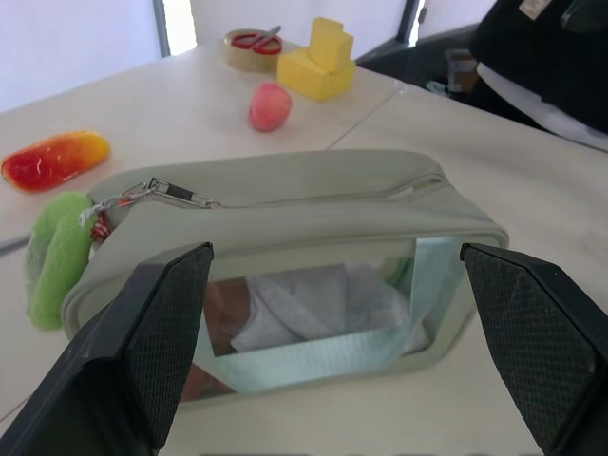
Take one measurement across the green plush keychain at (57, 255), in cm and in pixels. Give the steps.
True size ≈ 8.0 cm
Endpoints: (42, 330), (70, 192)
Size in the image = √((70 - 42)² + (330 - 192)²) = 141 px
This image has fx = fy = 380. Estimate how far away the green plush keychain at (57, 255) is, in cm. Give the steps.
Distance = focal length × true size / size in the image = 380 × 8.0 / 141 = 21.6 cm
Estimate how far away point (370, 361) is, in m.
0.272
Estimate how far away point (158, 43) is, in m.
0.910
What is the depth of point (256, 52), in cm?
65.1
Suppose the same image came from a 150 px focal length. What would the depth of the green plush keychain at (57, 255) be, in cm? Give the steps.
Distance = focal length × true size / size in the image = 150 × 8.0 / 141 = 8.5 cm
